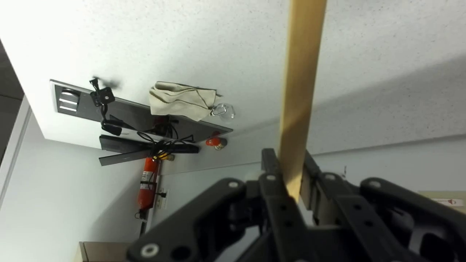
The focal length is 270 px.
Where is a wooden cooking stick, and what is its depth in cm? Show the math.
Location: (301, 95)
Edge pixels: (282, 97), (312, 101)
Span in pixels = √((312 − 282)² + (101 − 97)²) = 30 px
True span ≈ 1.4 cm
Depth = focal length × true span ÷ span in pixels = 270 × 1.4 ÷ 30 = 12.6 cm
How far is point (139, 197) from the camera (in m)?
1.573
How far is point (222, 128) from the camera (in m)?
0.869
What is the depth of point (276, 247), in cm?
7.7
